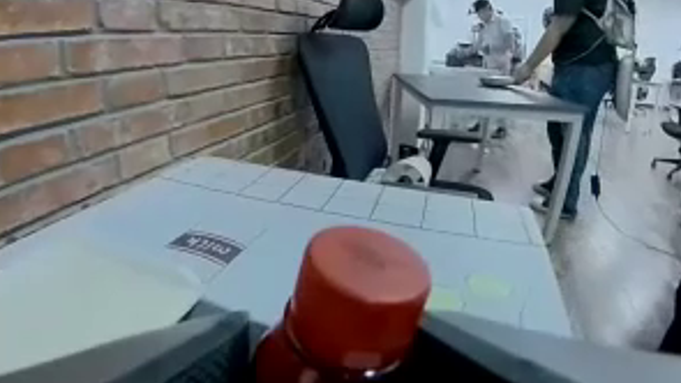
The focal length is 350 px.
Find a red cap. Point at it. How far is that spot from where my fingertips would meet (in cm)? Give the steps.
Where the fingertips would meet: at (338, 303), depth ≈ 11.0 cm
Red cap: at (361, 294), depth ≈ 8.1 cm
Forward = object depth - fingertip depth = 8.1 - 11.0 = -2.9 cm
Right of the fingertips ≈ 0.3 cm
Down from the fingertips ≈ -1.6 cm
Total distance = √(forward² + right² + down²) = √((-2.9)² + 0.3² + (-1.6)²) = 3.3 cm
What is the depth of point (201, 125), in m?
0.699
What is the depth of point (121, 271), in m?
0.227
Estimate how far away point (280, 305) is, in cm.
29.9
